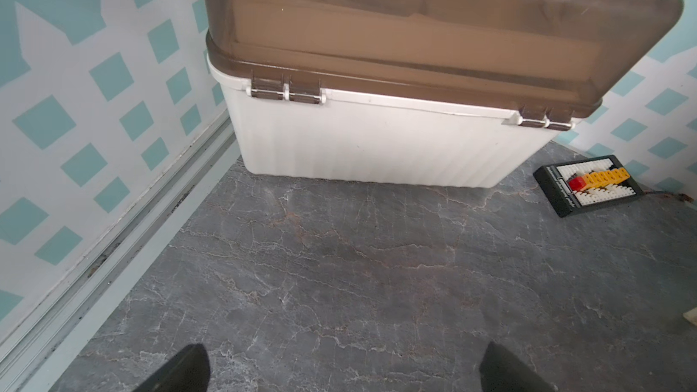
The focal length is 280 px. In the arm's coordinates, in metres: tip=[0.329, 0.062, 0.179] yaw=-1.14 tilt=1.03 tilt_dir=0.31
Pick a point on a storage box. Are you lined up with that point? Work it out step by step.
Storage box: at (370, 147)
Spot straight below the gripper: (302, 377)
Offset right in the image ≈ 0.047 m
Offset up in the image ≈ 0.176 m
Image right, in the arm's axes = (cos(yaw), sin(yaw)) = (cos(-1.14), sin(-1.14)) = (0.418, -0.909)
Image up, in the arm's axes = (-sin(yaw), cos(yaw)) = (0.909, 0.418)
Move = offset right · image right + offset up · image up = 0.047 · (0.418, -0.909) + 0.176 · (0.909, 0.418) = (0.180, 0.031) m
New position = tip + move = (0.329, 0.062) + (0.180, 0.031) = (0.509, 0.093) m
Distance to move = √(0.180² + 0.031²) = 0.183 m
Lined up (within 0.02 m)? 0.183 ≥ 0.02, so no
